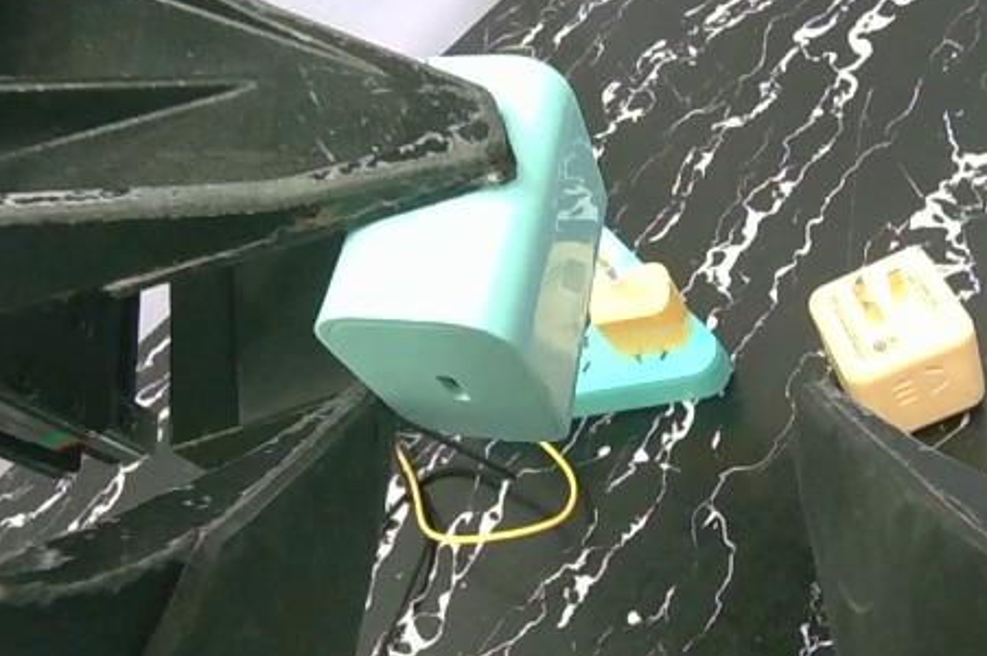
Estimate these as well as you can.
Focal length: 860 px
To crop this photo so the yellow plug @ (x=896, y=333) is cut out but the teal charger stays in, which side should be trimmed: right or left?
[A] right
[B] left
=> [A] right
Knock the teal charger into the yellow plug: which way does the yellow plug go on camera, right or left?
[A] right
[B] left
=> [A] right
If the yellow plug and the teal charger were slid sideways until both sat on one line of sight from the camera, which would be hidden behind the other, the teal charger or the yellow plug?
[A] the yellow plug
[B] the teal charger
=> [A] the yellow plug
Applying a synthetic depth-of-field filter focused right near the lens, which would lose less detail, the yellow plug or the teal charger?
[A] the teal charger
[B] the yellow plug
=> [A] the teal charger
